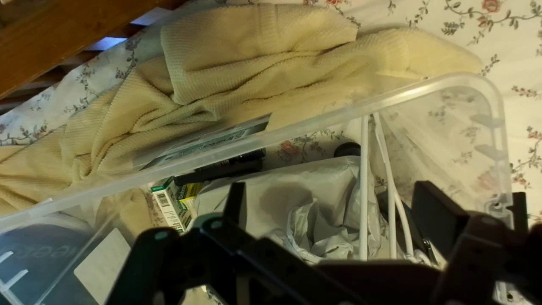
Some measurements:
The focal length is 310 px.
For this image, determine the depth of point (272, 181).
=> 45.2 centimetres.
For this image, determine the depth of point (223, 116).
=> 47.5 centimetres.
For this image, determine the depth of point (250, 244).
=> 9.5 centimetres.
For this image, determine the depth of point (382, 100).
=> 24.1 centimetres.
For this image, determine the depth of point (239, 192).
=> 14.0 centimetres.
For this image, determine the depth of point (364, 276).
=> 9.0 centimetres.
